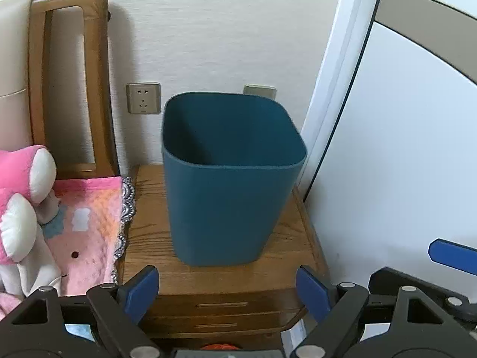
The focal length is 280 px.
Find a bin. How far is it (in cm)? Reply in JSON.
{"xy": [234, 152], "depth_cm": 57.8}
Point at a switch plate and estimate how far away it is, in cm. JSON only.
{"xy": [144, 98], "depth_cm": 61.8}
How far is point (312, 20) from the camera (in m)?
0.512
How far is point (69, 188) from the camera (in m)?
0.619
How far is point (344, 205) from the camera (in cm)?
65.8
